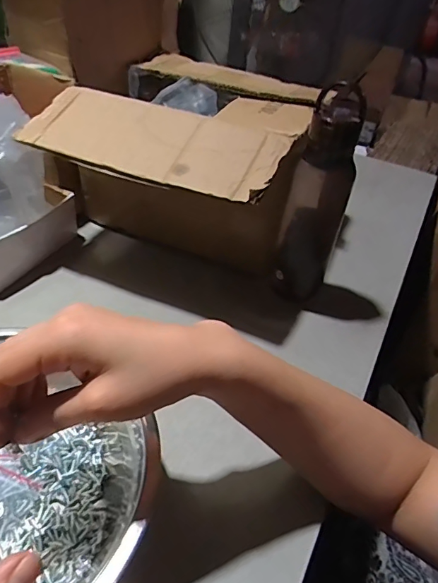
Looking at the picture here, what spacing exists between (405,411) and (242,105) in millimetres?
618

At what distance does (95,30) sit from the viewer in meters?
0.573

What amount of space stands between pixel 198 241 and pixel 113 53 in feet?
0.941

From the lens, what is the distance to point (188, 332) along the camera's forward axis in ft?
0.904

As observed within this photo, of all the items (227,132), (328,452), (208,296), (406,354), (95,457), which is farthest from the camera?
(406,354)

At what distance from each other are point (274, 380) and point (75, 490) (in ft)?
0.609

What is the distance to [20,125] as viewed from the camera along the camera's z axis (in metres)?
0.505

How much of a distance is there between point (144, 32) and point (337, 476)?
661 mm

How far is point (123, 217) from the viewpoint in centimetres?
64.0

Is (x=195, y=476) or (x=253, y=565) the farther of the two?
(x=195, y=476)

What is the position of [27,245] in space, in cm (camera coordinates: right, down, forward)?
(-23.6, -5.7, 54.6)

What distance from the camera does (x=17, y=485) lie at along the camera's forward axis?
0.336 metres

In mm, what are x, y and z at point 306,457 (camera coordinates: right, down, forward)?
(64, 121, 324)

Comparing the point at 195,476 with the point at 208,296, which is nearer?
the point at 195,476

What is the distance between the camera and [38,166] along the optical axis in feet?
1.784

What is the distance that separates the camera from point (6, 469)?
13.35 inches

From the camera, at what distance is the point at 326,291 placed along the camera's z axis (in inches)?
22.56

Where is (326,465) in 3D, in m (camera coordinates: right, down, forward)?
(0.078, 0.127, 0.324)

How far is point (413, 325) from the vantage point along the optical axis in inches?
40.05

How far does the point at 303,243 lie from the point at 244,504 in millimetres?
299

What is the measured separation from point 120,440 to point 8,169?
1.061ft

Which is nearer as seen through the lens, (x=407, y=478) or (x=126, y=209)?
(x=407, y=478)

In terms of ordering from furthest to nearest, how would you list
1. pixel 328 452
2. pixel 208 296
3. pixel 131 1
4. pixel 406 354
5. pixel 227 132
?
1. pixel 406 354
2. pixel 131 1
3. pixel 208 296
4. pixel 227 132
5. pixel 328 452
